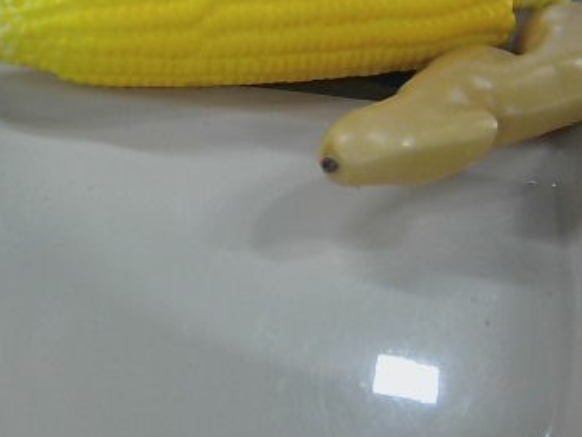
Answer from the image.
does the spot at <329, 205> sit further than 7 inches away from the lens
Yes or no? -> Yes.
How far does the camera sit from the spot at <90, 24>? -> About 8.6 inches.
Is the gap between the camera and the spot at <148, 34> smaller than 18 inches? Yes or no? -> Yes.
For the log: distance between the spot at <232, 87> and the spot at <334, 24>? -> About 1.6 inches.
